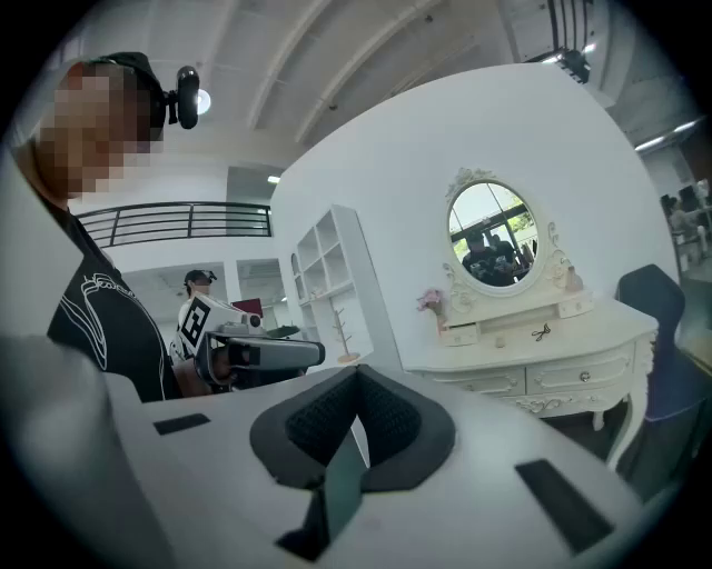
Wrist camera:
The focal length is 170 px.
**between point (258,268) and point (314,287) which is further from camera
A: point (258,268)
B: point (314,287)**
A

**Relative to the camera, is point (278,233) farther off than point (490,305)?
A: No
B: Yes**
B

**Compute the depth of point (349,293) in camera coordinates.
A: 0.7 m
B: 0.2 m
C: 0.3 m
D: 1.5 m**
D

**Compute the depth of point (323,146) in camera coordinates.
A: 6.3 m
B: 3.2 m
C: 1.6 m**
C

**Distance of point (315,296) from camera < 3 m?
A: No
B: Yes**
B

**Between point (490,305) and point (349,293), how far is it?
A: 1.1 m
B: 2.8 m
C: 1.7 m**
A

